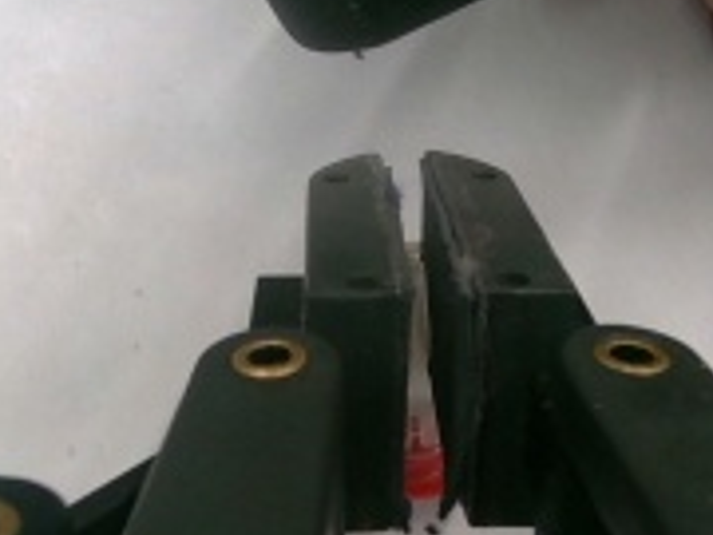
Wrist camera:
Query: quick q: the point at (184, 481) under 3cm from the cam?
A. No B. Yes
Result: A.
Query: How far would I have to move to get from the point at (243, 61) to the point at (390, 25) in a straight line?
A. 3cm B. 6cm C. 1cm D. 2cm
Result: B.
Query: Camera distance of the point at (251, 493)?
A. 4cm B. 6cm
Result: B.
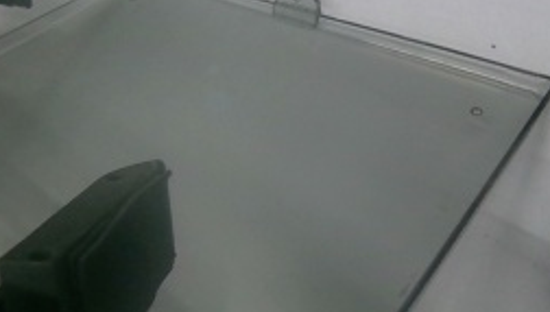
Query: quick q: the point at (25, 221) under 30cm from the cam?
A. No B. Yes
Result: B.
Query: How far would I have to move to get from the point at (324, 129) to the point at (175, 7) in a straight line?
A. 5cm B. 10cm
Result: B.
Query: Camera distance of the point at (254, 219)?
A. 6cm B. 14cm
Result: B.
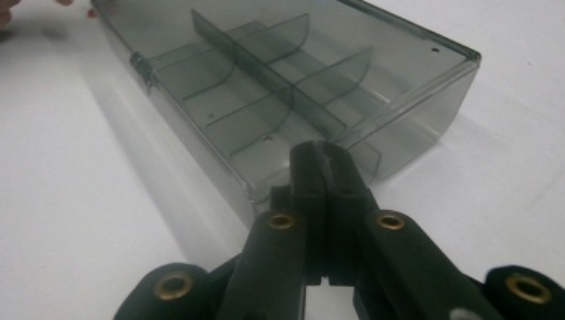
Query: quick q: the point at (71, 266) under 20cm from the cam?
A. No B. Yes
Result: B.
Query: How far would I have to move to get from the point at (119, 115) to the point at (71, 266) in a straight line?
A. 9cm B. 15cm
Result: A.
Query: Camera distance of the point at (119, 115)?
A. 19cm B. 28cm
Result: A.
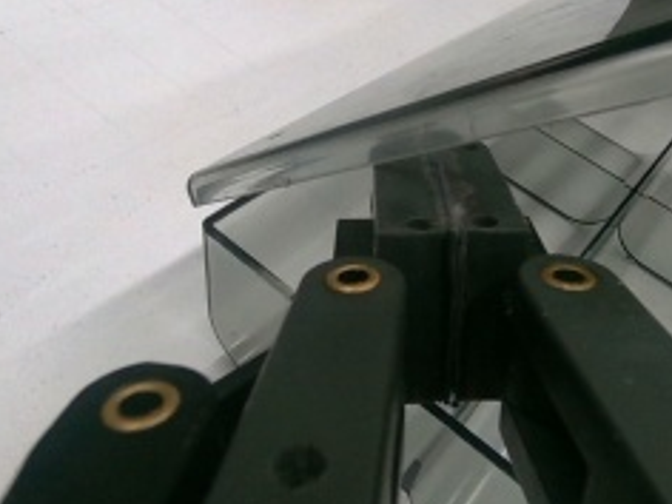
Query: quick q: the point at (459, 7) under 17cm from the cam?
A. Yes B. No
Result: B.
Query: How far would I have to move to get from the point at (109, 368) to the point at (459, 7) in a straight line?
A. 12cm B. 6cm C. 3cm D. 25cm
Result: D.
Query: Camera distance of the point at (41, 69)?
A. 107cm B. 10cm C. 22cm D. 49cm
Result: C.
